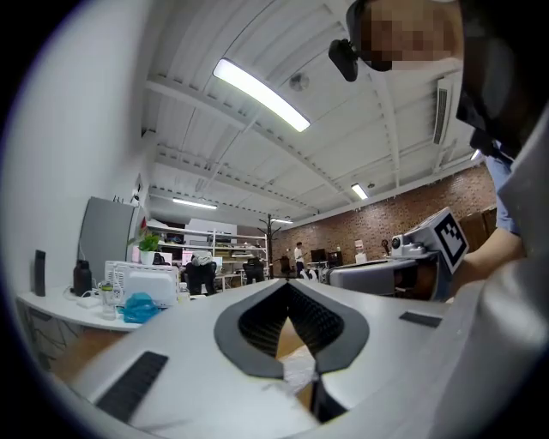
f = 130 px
Compute the depth of pixel (208, 284) in camera coordinates.
(A) 1.76 m (B) 2.59 m
A
Does pixel (351, 251) appear closer to the camera than pixel (210, 249) in this picture?
(A) No (B) Yes
A
So how far is pixel (351, 251) from pixel (208, 284)?
(A) 2.08 m (B) 4.13 m
B
